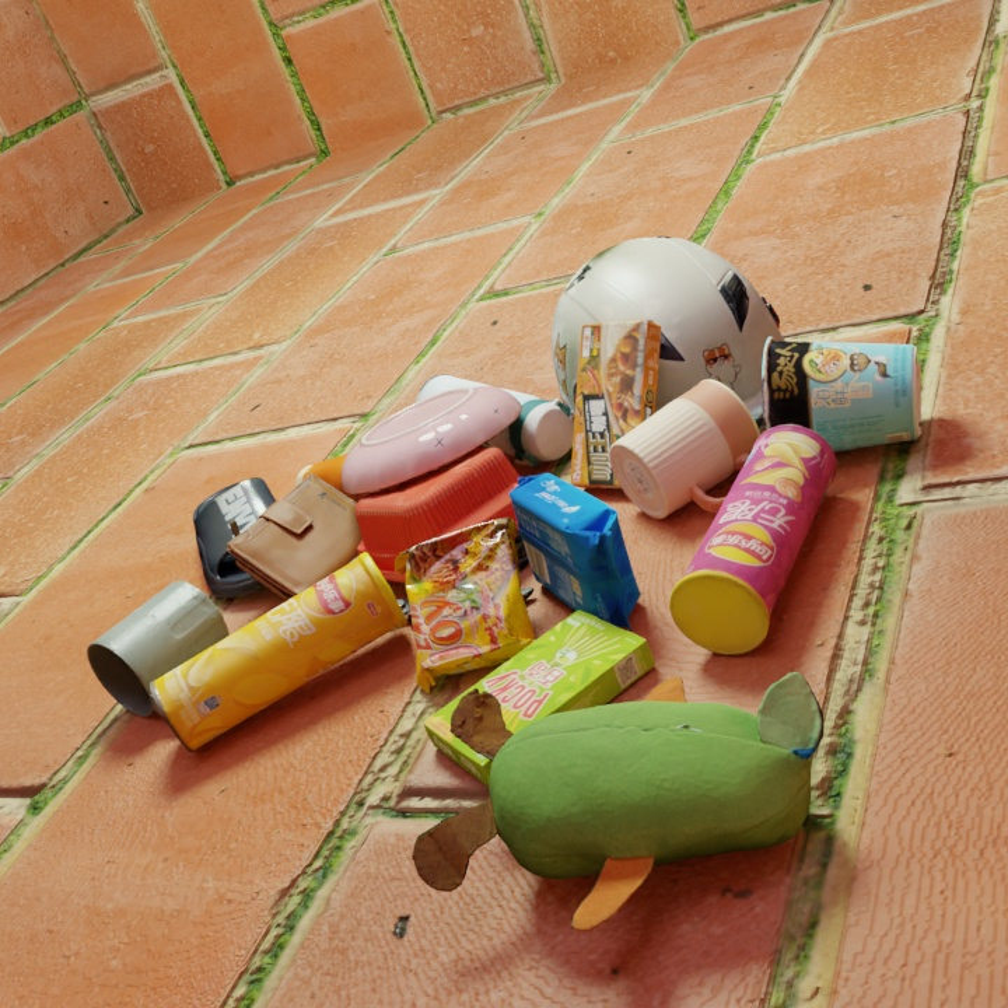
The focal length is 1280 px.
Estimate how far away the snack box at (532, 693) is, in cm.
94.1
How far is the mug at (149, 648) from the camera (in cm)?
116.9
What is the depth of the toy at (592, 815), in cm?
77.6
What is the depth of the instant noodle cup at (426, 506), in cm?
118.8
